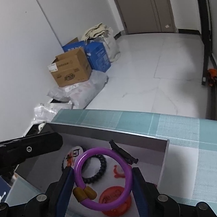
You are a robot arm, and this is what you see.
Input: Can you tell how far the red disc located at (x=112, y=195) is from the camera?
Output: It's 5.8 in away.
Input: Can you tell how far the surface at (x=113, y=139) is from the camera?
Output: It's 6.7 in away.
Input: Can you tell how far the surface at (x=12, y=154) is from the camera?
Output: It's 2.9 in away.
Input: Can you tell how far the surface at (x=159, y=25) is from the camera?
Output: It's 73.8 in away.
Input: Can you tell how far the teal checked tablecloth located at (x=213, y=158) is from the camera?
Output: It's 5.8 in away.
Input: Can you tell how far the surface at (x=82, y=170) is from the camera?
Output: It's 7.6 in away.
